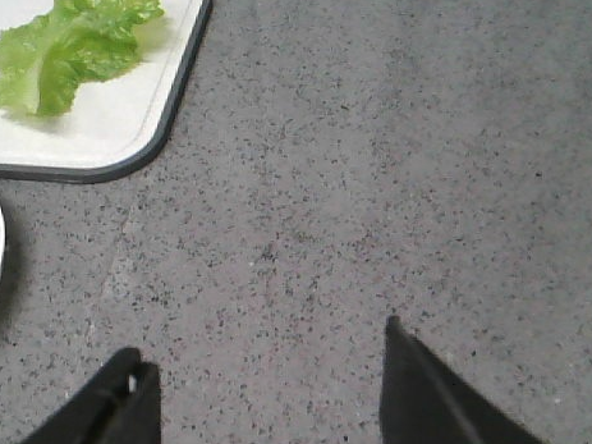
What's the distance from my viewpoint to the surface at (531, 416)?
28.1 cm
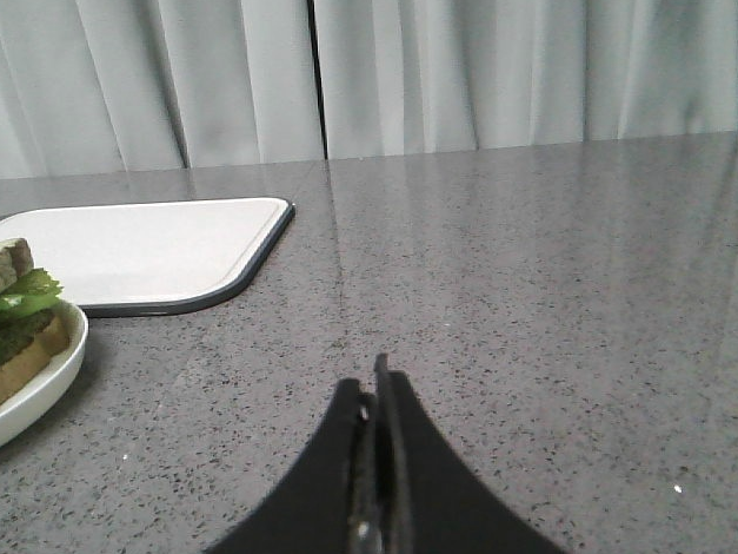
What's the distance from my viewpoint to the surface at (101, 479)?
24.7 cm
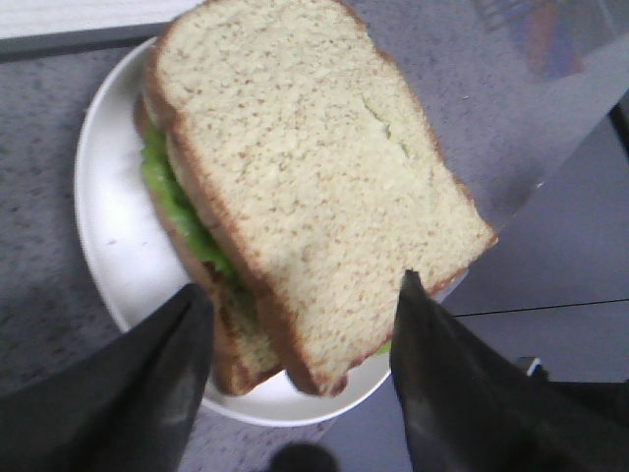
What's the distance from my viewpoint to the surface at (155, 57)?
15.9 cm
